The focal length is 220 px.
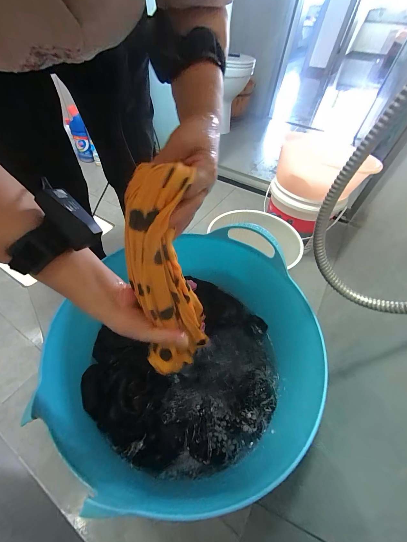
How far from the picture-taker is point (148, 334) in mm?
286

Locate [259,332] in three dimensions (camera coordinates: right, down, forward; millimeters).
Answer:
(120, 137, 499)

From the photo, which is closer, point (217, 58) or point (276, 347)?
point (217, 58)

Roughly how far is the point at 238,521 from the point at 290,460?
357 mm

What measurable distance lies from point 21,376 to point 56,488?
0.934 ft

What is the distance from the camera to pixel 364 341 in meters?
0.450

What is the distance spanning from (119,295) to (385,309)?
31.8 centimetres

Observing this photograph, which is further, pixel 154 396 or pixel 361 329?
pixel 361 329

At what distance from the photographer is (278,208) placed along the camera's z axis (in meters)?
0.861

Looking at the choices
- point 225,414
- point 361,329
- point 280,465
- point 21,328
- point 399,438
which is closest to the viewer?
point 399,438

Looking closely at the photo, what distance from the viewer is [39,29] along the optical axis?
0.181 meters

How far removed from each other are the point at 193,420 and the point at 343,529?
8.73 inches

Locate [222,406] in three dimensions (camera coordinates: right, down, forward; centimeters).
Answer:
(3.2, 24.5, 40.4)

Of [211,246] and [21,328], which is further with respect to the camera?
[21,328]

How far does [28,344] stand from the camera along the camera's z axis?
646 mm

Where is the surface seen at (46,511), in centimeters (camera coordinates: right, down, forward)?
(-30.3, 46.1, 40.6)

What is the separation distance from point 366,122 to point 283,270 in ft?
6.739

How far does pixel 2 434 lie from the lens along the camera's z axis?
487 millimetres

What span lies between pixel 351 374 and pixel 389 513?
0.191m

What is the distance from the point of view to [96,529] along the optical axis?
419 mm

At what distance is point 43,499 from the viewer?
426 millimetres

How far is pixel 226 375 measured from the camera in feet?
1.444

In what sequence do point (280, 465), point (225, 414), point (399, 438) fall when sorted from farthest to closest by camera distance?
point (225, 414) > point (280, 465) > point (399, 438)
